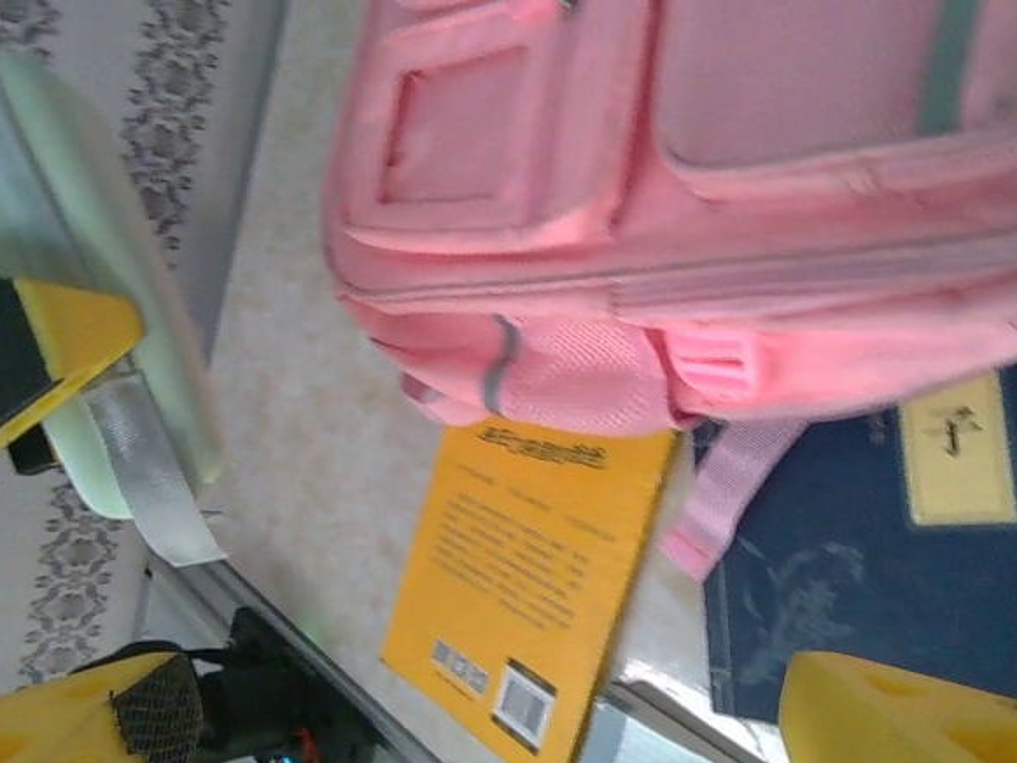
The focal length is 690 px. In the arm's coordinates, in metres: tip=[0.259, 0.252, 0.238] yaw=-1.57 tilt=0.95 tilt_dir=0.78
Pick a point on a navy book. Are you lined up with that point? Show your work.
Navy book: pixel (856, 564)
Going straight down, the gripper lands at: (900, 595)
Offset right in the picture ≈ -0.014 m
Offset up in the picture ≈ 0.011 m
Picture right, in the arm's axes = (cos(yaw), sin(yaw)) = (cos(-1.57), sin(-1.57)) = (0.001, -1.000)
Picture up, in the arm's axes = (-sin(yaw), cos(yaw)) = (1.000, 0.001)
Move = offset right * picture right + offset up * picture up = -0.014 * (0.001, -1.000) + 0.011 * (1.000, 0.001) = (0.011, 0.014) m
New position = tip + move = (0.259, 0.252) + (0.011, 0.014) = (0.270, 0.266) m
Length of the move = sqrt(0.011^2 + 0.014^2) = 0.018 m
Lined up (within 0.02 m)? 0.018 < 0.02, so yes
